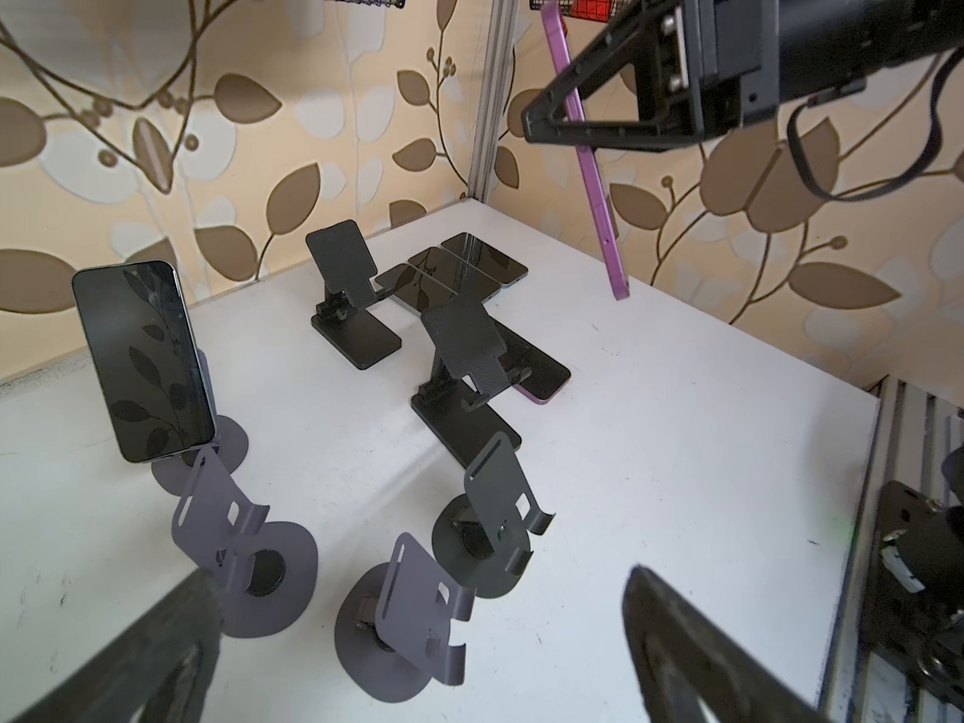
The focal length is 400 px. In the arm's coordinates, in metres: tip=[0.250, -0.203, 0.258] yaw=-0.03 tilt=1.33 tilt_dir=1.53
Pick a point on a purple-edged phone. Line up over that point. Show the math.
Purple-edged phone: at (587, 169)
Spot straight below the gripper: below the picture
Error right in the picture ≈ 0.084 m
Error up in the picture ≈ 0.179 m
Picture right, in the arm's axes = (cos(yaw), sin(yaw)) = (cos(-0.03), sin(-0.03)) = (1.000, -0.030)
Picture up, in the arm's axes = (-sin(yaw), cos(yaw)) = (0.030, 1.000)
Move = error right · picture right + error up · picture up = 0.084 · (1.000, -0.030) + 0.179 · (0.030, 1.000) = (0.089, 0.176) m
Goal = tip + move = (0.250, -0.203) + (0.089, 0.176) = (0.339, -0.027) m
Distance to move = √(0.089² + 0.176²) = 0.197 m
Lined up to begin with (within 0.02 m)? 0.197 ≥ 0.02, so no
